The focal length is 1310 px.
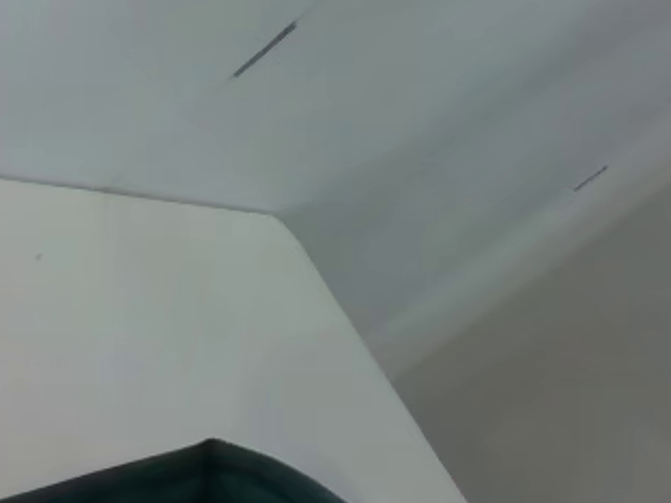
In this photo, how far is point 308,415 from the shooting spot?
773 mm

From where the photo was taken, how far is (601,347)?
1.49m

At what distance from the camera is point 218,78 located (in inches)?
26.27

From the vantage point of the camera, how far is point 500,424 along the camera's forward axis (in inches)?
59.92

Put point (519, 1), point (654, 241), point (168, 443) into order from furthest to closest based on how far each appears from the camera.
1. point (654, 241)
2. point (519, 1)
3. point (168, 443)

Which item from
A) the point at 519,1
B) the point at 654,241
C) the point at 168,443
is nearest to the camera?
the point at 168,443

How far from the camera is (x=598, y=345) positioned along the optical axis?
1485 mm

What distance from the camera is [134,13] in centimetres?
56.7

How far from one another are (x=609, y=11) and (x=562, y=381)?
2.259 ft

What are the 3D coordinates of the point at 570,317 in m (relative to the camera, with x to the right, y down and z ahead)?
(0.265, 0.074, 1.494)

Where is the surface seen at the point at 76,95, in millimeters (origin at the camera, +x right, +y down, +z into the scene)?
(-121, -73, 606)

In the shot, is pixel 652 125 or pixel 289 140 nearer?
pixel 289 140

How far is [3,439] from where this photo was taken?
526 millimetres

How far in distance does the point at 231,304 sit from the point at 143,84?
18.5cm

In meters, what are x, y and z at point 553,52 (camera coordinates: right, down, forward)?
(0.148, -0.135, 0.899)

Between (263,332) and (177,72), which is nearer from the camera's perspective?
(177,72)

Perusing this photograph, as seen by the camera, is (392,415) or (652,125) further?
(652,125)

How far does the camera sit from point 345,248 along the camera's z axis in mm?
1052

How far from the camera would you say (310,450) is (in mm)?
749

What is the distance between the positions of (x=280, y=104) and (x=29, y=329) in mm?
220

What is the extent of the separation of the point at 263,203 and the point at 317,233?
0.12m

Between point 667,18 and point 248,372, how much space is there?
432 mm

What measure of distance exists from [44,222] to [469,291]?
0.80 metres
